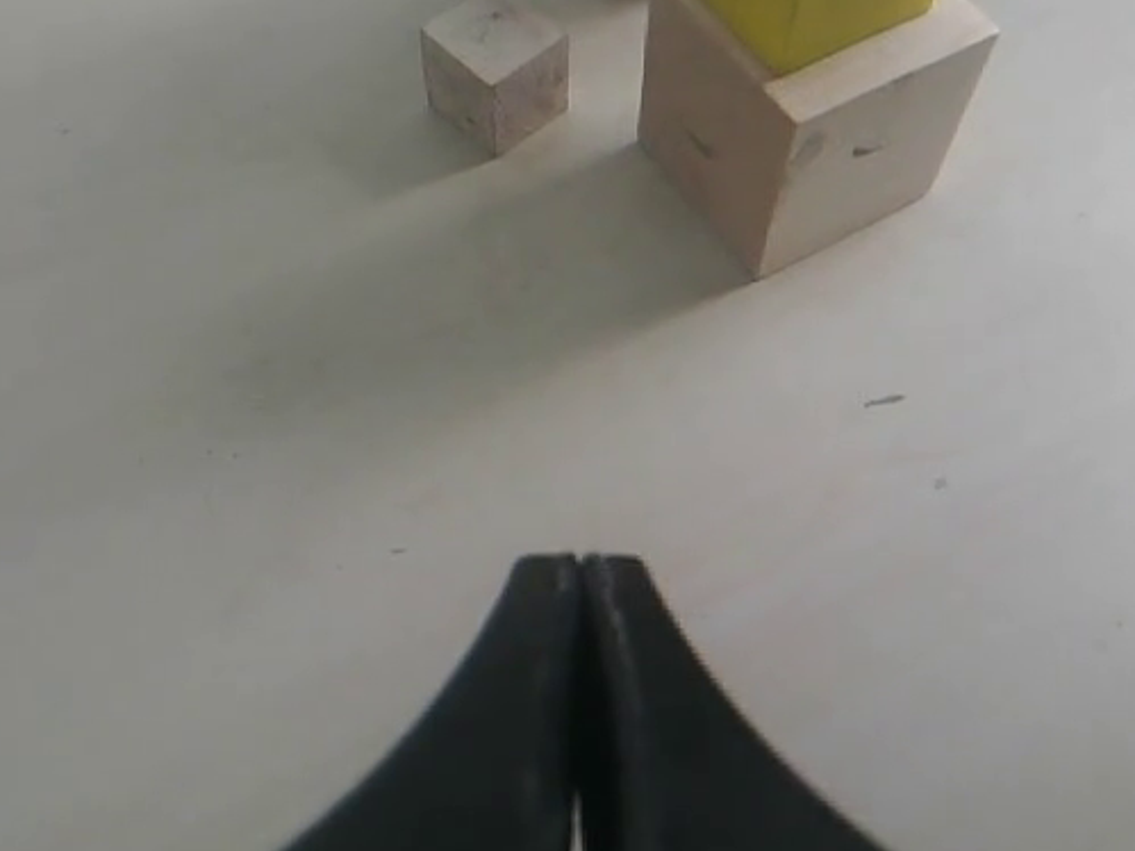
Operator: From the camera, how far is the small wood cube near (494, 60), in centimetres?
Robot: That's 40.3 cm.
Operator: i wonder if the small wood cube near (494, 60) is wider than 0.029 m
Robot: Yes
